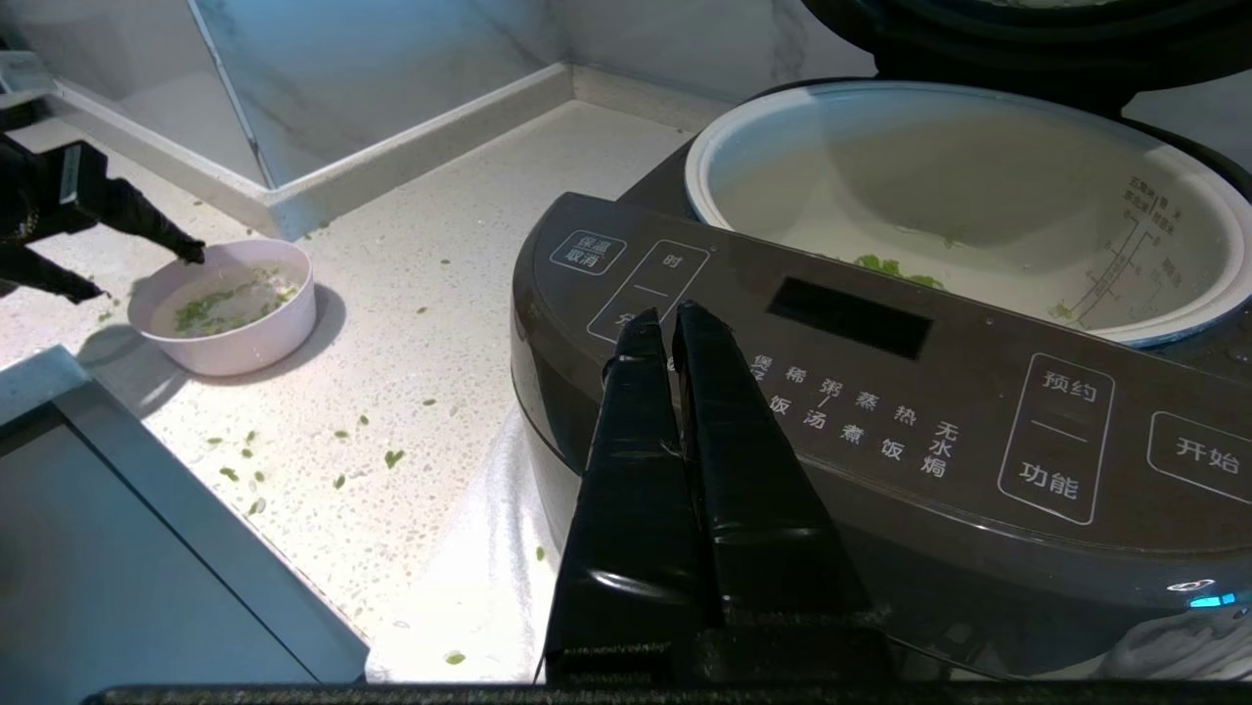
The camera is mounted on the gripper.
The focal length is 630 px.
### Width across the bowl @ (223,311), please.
My estimate is 4.7 inches.

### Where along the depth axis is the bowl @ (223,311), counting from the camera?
That's 17.2 inches.

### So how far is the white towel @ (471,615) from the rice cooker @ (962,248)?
It's about 13.1 inches.

